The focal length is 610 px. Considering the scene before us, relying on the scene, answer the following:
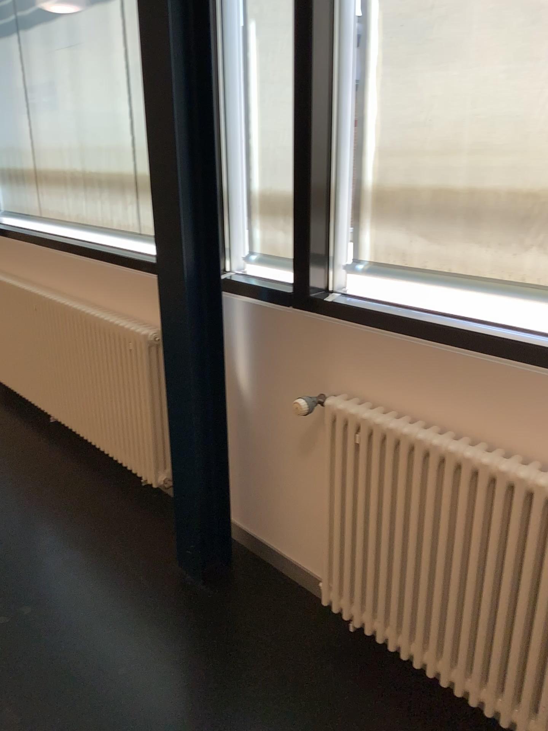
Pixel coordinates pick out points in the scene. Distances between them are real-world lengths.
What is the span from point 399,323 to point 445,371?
20cm

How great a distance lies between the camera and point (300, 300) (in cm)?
207

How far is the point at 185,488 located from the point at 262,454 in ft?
1.11

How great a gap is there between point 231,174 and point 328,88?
1.29 ft

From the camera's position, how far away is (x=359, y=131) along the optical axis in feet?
6.03

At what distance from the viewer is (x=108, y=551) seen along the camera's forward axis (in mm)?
2520

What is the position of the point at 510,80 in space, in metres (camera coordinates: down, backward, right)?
(-0.72, -1.57, 0.61)

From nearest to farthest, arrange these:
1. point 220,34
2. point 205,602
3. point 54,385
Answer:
point 220,34
point 205,602
point 54,385

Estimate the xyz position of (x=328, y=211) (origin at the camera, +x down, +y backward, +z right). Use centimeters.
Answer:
(-46, -192, 17)

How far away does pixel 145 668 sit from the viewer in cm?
195

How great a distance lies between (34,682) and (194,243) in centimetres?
148

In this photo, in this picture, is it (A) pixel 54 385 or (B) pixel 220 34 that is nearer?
(B) pixel 220 34

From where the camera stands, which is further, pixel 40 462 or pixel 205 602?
pixel 40 462

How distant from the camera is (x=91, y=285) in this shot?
3.21m

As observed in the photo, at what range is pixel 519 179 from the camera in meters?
1.64

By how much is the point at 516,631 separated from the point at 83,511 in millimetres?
1957

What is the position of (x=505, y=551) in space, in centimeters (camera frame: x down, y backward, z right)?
(48, -152, 58)

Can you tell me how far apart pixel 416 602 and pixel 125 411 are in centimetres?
173

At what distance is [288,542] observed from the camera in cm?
240

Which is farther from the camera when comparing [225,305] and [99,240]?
[99,240]

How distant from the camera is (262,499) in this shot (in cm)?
248

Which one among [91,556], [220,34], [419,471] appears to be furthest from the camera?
[91,556]

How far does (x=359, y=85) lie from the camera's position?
1800 millimetres
